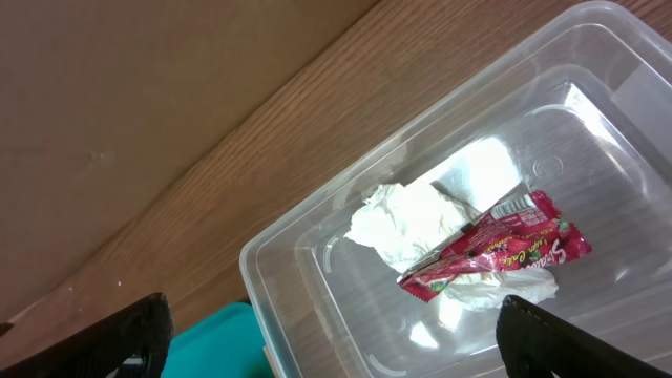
(1) Quick one: lateral offset from the jaws to the red wrapper? No need to be exact.
Solution: Right 136 millimeters.
(2) How far must I push the gripper forward so the fingertips line up with the red wrapper? No need to be exact.
Solution: About 139 millimeters.
